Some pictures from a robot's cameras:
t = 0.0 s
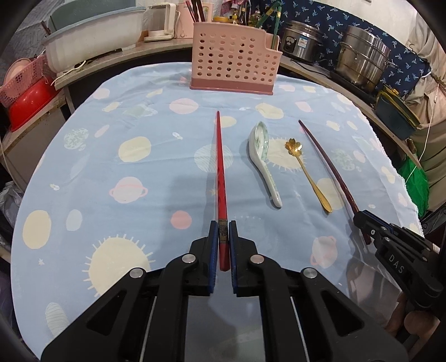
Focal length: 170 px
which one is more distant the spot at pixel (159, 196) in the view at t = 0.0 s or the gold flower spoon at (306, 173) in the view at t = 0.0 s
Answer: the gold flower spoon at (306, 173) in the view at t = 0.0 s
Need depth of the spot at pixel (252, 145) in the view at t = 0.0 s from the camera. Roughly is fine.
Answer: about 209 mm
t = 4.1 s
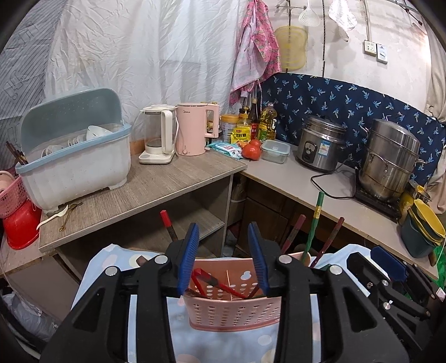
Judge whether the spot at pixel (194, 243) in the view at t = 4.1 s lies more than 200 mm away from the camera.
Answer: no
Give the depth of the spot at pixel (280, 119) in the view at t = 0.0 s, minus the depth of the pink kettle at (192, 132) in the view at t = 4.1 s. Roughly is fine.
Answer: -443 mm
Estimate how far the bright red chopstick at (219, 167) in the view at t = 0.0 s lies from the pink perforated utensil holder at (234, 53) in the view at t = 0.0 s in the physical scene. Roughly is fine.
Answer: about 246 mm
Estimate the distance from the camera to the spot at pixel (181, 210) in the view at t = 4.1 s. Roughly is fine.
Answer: about 948 mm
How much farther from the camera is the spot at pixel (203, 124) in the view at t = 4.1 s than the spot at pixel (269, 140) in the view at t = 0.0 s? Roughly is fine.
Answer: 495 mm
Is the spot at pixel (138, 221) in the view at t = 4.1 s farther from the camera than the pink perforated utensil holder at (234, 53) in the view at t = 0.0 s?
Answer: yes
